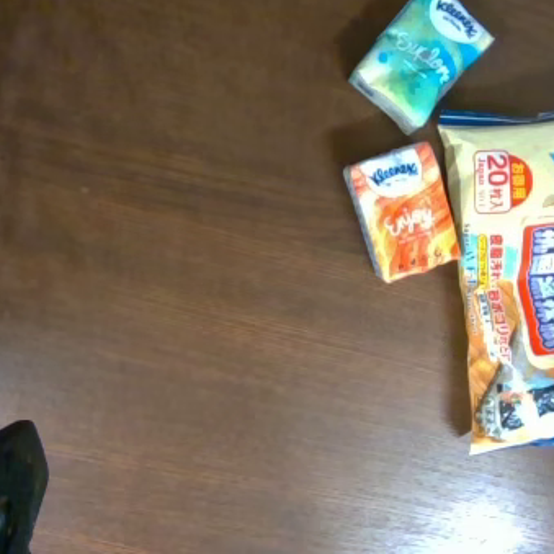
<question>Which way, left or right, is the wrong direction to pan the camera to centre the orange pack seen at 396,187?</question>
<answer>Left.</answer>
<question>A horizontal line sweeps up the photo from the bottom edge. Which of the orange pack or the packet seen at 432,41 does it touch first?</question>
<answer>The orange pack.</answer>
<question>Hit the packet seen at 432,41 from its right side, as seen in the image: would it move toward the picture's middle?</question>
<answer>Yes.</answer>
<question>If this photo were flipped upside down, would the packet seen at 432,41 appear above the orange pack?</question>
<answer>No.</answer>
